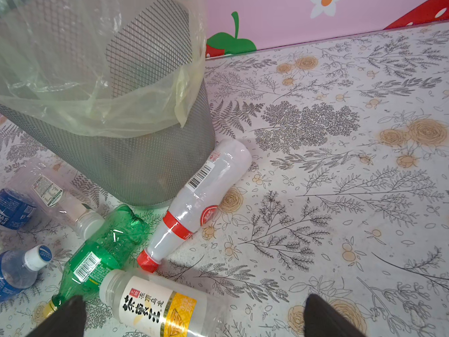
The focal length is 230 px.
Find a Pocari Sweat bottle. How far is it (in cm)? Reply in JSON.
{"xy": [10, 272], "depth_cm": 31.7}
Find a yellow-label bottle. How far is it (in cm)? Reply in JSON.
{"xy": [172, 312], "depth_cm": 23.1}
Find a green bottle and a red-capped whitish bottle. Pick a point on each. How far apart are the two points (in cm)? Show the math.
Green bottle: pixel (106, 250), depth ≈ 29.3 cm
Red-capped whitish bottle: pixel (195, 204), depth ≈ 29.6 cm
Difference in the image plane ≈ 12.9 cm
Depth difference = 29.6 − 29.3 = 0.3 cm
Straight-line distance = √(difference in the image plane² + depth difference²) = √(12.9² + 0.3²) = 12.9 cm
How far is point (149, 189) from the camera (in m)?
0.312
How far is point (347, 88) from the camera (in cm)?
37.9
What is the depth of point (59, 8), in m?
0.127
